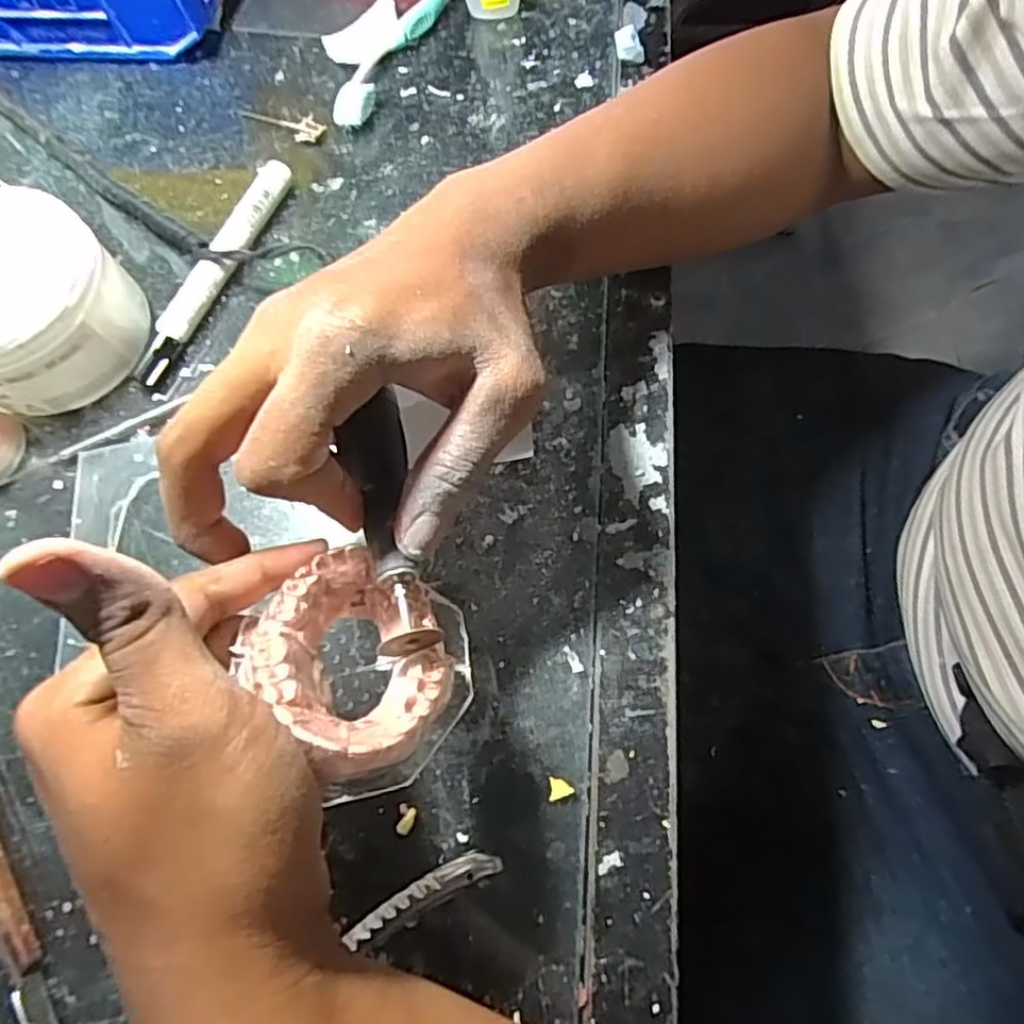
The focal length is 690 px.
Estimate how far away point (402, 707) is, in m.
0.22
